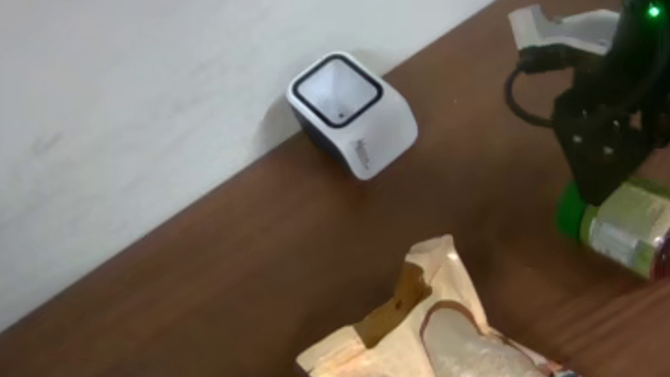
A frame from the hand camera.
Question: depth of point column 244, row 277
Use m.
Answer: Maybe 0.63 m.

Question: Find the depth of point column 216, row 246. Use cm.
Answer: The camera is 67 cm from point column 216, row 246.

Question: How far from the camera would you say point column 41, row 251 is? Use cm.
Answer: That's 67 cm.

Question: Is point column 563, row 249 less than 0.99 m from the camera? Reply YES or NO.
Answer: YES

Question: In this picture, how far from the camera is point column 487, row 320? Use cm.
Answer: Point column 487, row 320 sits about 51 cm away.

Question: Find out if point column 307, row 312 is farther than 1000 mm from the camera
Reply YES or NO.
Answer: NO

